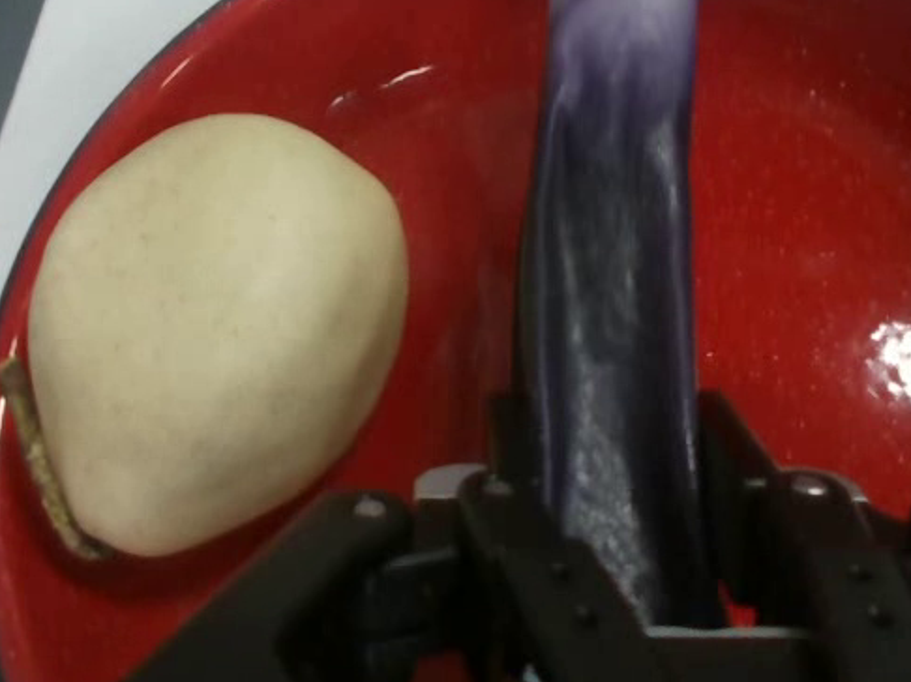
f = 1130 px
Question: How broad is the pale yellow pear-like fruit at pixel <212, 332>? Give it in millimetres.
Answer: 84 millimetres

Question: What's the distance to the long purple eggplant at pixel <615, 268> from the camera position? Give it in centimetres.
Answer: 17.2 centimetres

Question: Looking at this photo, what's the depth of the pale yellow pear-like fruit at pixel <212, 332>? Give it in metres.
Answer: 0.202 metres

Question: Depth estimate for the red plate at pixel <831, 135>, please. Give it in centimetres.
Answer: 25.9 centimetres

